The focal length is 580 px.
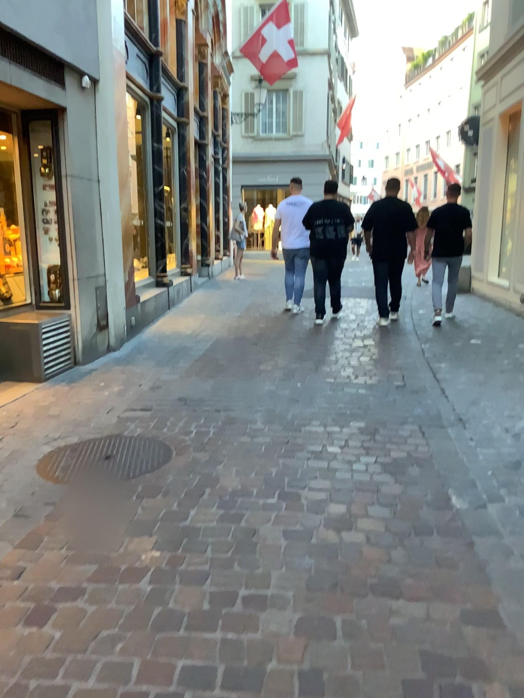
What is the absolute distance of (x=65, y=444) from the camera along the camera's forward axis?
3.38m

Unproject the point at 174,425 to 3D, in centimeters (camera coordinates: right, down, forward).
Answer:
(-54, 53, 364)

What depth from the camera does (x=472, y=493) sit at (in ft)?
8.79

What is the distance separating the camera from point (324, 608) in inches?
73.6

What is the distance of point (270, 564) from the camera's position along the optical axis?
6.93 ft

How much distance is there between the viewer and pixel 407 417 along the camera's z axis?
372 cm

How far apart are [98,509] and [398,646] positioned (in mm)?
1426

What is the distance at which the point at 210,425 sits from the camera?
3619mm

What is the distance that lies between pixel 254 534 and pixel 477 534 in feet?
2.96

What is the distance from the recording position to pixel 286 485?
2.75 m

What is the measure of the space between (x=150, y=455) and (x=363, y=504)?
4.03 feet

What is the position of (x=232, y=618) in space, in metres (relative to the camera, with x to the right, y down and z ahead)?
(-0.09, 0.87, 1.82)

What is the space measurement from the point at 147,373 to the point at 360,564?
3.08 metres

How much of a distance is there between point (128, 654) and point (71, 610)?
31cm

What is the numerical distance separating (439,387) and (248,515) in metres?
2.39

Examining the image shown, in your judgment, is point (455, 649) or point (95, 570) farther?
point (95, 570)

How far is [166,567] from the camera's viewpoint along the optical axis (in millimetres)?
2107

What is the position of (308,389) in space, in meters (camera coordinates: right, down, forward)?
(0.35, 0.36, 4.32)

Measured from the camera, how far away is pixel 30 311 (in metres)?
4.97
